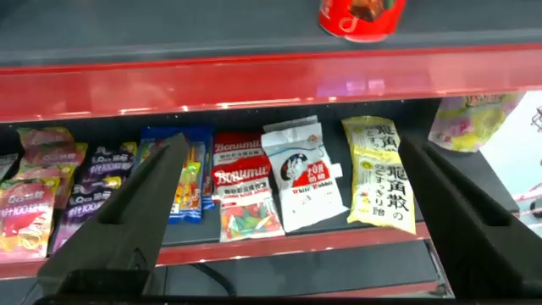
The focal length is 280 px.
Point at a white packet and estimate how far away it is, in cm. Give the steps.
Location: (311, 202)
Edge pixels: (287, 128), (316, 222)
Size in the image = √((316 - 287)² + (222 - 128)²) = 98 px
Actual size ≈ 20.9 cm
Distance = focal length · actual size / size in the image = 280 · 20.9 / 98 = 59.7 cm
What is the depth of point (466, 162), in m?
0.674
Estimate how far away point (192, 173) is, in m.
0.598
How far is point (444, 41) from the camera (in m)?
0.224
